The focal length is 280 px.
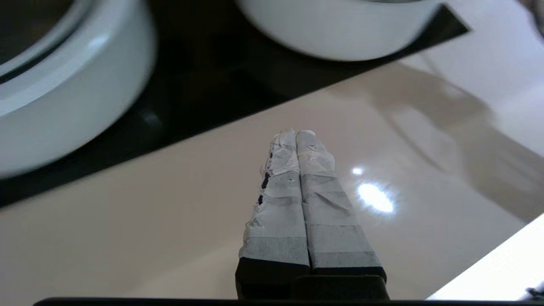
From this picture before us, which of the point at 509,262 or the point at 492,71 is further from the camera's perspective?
the point at 492,71

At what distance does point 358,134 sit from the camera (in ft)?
1.192

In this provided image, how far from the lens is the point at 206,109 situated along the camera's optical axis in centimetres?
34.8

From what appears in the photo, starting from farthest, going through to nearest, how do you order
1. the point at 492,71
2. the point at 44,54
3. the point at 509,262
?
the point at 492,71 > the point at 509,262 > the point at 44,54

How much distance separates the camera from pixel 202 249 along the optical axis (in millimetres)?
285

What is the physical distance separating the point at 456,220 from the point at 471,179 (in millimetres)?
64

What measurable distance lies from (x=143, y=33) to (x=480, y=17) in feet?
1.839

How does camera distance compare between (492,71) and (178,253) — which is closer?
(178,253)

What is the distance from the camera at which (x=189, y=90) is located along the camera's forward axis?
0.357 meters

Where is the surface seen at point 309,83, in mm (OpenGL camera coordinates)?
(51, 101, -381)

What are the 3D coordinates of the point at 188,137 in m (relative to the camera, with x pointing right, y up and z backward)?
(-0.101, 0.023, -0.331)

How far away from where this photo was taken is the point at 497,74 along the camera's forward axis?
0.429 meters

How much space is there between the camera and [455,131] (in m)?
0.377

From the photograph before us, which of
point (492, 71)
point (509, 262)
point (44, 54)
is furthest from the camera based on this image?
point (492, 71)

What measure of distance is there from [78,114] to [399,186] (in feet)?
1.195

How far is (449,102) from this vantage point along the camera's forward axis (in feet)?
1.301

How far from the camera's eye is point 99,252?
27.2cm

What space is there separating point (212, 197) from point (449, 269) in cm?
27.1

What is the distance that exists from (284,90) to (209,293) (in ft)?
0.847

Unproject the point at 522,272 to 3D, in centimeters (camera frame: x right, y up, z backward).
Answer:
(27.6, -12.8, -30.3)

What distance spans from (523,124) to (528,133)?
0.051 feet

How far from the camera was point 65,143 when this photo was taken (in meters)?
0.287

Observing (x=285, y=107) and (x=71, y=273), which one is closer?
(x=71, y=273)
